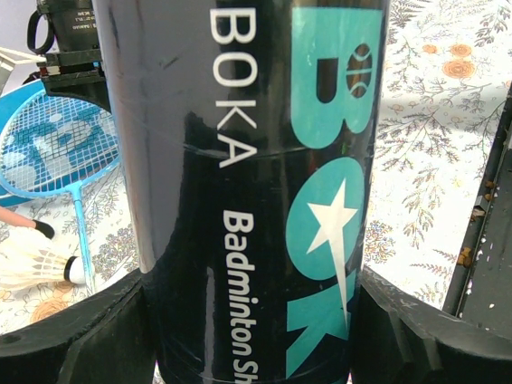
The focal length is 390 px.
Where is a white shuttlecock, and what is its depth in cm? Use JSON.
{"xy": [30, 263], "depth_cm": 37.3}
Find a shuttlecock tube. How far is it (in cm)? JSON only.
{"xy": [242, 80], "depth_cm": 6.6}
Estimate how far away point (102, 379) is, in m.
0.081
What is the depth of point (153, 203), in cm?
8.3
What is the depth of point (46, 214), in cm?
46.7
